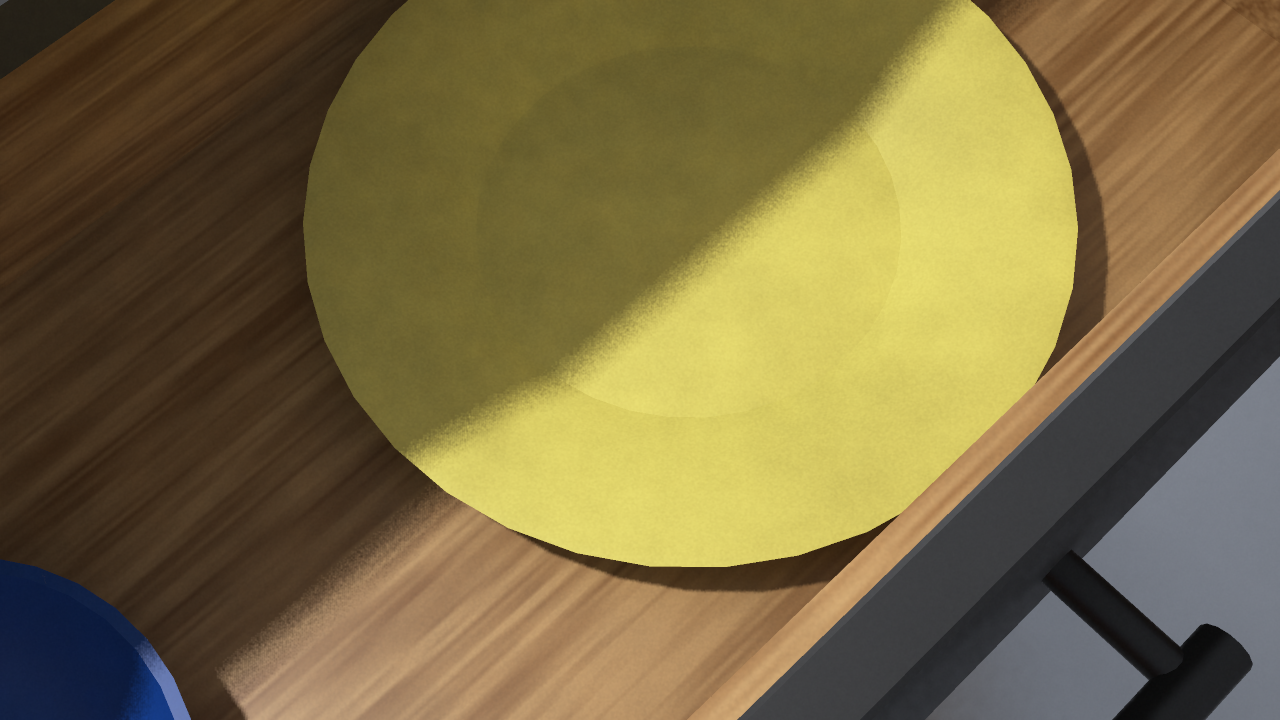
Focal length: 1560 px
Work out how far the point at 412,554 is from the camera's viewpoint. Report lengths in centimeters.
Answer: about 35.3 cm
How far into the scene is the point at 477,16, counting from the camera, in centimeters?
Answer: about 39.9 cm
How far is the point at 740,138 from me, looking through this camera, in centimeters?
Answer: about 39.3 cm
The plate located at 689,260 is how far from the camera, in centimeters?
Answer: about 37.9 cm
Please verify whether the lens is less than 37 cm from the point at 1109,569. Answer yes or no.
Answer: no
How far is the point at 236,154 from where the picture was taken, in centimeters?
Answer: about 39.8 cm
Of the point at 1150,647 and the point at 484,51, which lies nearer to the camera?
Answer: the point at 1150,647
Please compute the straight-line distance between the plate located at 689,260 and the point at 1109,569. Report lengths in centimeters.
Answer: about 38.0 cm
